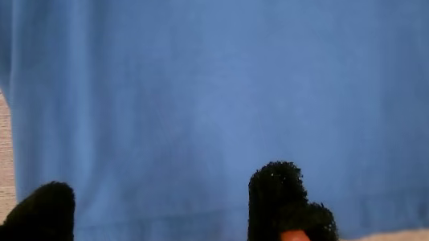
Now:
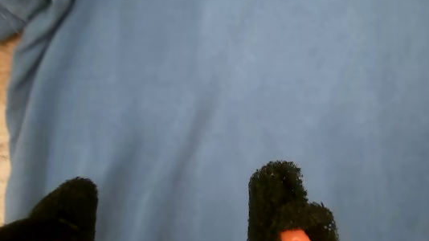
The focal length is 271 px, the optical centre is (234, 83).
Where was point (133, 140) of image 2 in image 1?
out of view
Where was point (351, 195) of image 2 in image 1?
out of view
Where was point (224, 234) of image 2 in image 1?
out of view
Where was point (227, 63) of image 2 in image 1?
out of view
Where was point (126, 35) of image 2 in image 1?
out of view
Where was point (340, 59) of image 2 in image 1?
out of view
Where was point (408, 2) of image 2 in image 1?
out of view
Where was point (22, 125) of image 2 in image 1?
out of view
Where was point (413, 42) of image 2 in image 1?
out of view
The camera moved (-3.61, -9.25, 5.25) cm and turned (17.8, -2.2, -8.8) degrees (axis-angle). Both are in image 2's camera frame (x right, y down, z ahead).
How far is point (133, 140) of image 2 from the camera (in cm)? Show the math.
Same point in image 1: out of view, so can't triangulate
Depth ≈ 15.8 cm
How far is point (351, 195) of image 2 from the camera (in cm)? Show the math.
Same point in image 1: out of view, so can't triangulate
Depth ≈ 14.7 cm
